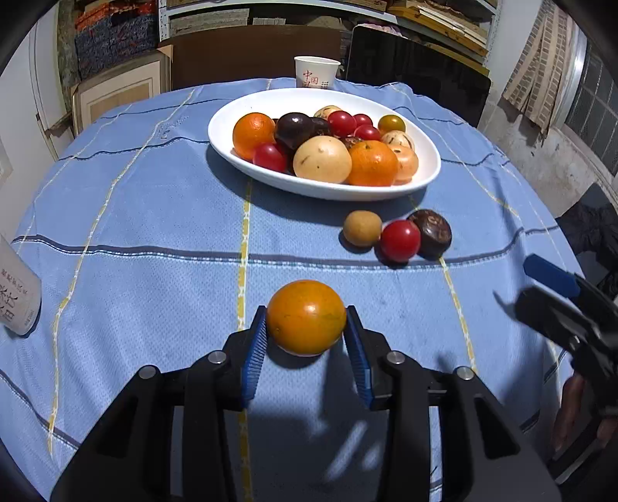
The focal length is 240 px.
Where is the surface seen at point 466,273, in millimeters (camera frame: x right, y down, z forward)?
(140, 16, 171)

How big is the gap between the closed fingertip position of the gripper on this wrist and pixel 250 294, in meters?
0.04

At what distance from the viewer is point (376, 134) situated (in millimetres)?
228

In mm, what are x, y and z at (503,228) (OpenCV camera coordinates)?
(240, -32, 211)

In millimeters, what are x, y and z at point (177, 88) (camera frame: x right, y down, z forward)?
(-626, -812, 821)

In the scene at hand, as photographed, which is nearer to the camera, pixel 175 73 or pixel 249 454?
pixel 249 454

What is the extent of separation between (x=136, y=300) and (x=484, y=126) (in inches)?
75.50

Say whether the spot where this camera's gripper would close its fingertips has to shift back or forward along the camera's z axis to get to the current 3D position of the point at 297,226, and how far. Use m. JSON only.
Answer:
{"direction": "forward", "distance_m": 0.047}

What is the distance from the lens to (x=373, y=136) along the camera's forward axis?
22.6 centimetres

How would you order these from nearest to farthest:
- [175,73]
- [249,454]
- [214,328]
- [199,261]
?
[249,454] → [214,328] → [199,261] → [175,73]

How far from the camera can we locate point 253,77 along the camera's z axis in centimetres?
89.4

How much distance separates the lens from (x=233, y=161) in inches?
6.53

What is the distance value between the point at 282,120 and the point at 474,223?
22.1 cm

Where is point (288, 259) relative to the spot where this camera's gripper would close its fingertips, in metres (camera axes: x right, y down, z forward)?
(-0.011, -0.032, 0.030)

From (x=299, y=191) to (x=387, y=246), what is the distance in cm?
7.4

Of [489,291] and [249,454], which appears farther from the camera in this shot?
[489,291]

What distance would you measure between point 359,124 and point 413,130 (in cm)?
7.7

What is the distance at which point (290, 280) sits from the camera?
15.2 centimetres

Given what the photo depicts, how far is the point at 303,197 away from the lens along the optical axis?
0.648 ft

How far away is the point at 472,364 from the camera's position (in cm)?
12.6

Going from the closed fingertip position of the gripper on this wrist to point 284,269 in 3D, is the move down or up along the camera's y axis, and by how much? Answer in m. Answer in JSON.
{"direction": "up", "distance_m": 0.025}

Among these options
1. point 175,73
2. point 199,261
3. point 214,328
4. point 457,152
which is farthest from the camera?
point 175,73

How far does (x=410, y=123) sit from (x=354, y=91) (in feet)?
0.73

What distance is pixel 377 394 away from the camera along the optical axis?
2.51 inches

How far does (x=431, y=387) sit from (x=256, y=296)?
4.32 inches

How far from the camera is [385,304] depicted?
14.9 centimetres
